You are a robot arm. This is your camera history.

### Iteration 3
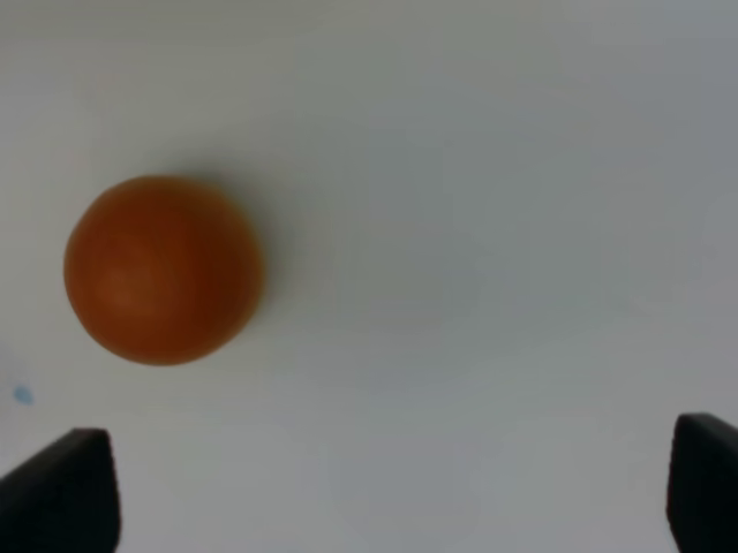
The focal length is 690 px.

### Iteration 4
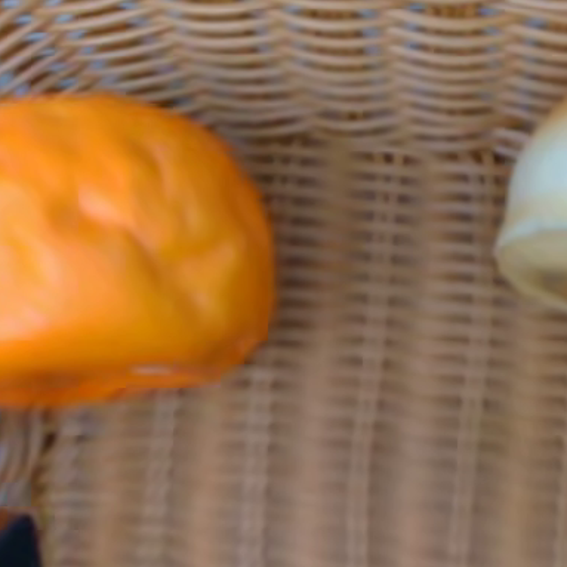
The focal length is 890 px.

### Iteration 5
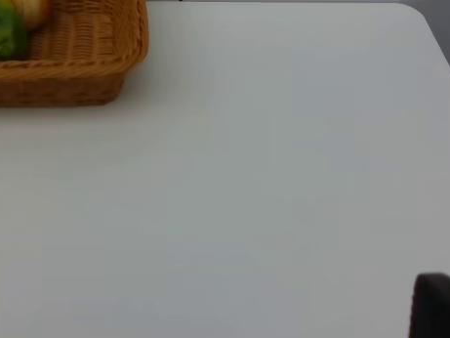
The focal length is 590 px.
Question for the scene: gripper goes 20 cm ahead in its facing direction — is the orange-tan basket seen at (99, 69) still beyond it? yes
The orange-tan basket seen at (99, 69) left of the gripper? yes
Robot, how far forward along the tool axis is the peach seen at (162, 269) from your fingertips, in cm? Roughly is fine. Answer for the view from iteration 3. 11
